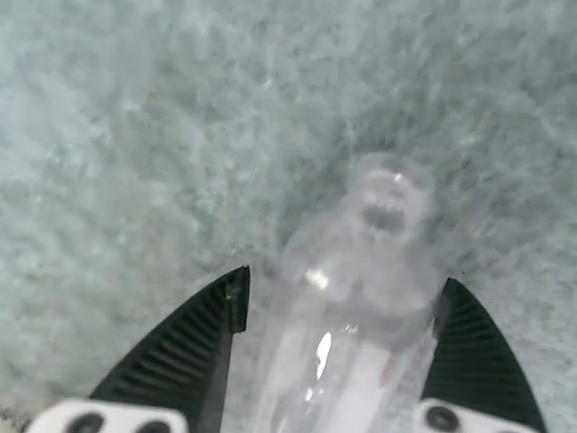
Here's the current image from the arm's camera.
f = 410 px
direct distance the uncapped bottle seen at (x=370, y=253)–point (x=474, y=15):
2.8 inches.
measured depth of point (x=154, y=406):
3.1 inches.
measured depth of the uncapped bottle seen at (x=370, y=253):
5.1 inches.
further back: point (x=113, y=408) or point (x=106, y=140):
Point (x=106, y=140).
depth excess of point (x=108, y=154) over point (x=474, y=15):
1.4 inches.
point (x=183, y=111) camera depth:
4.9 inches.
